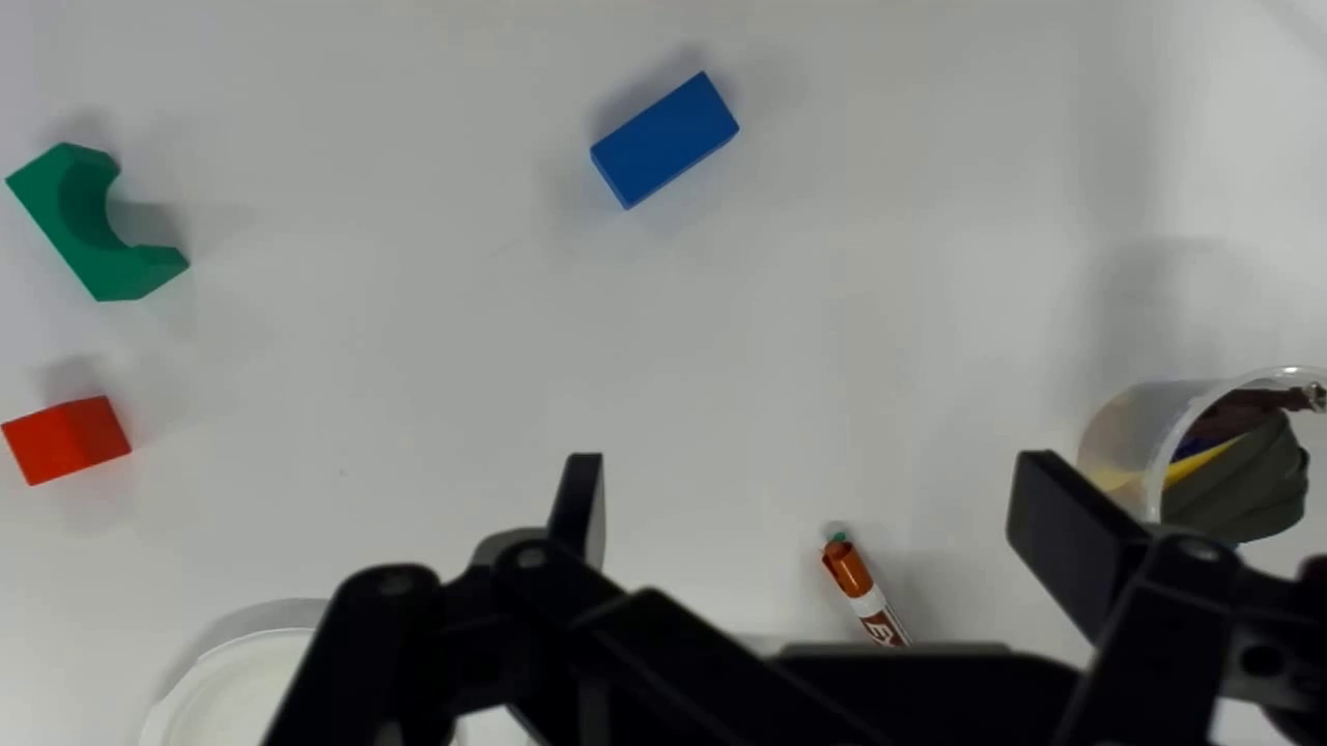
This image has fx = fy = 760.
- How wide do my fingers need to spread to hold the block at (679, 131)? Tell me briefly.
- Just about 3.1 cm.
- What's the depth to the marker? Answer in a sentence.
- I'd estimate 37.7 cm.
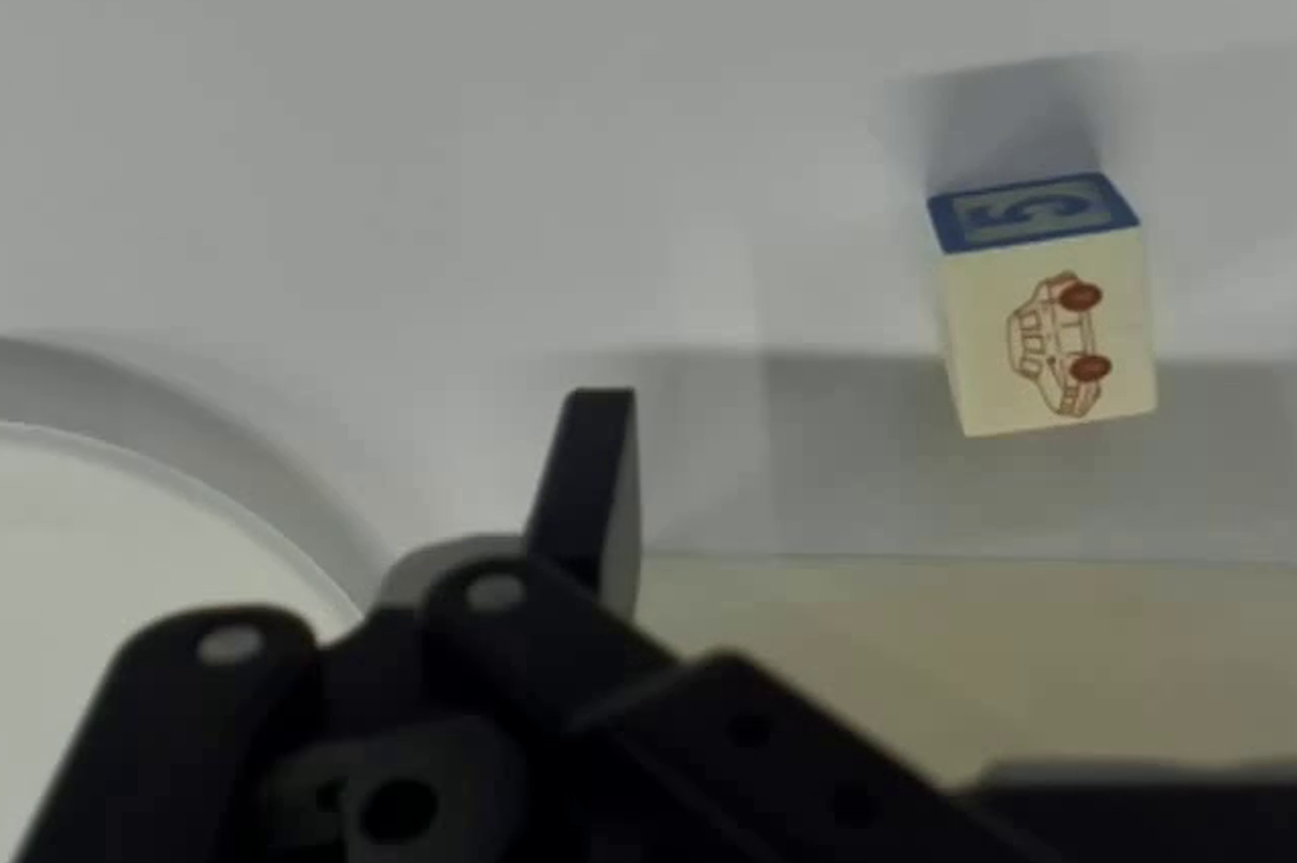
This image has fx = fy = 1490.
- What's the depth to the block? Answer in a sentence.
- I'd estimate 21.8 cm.
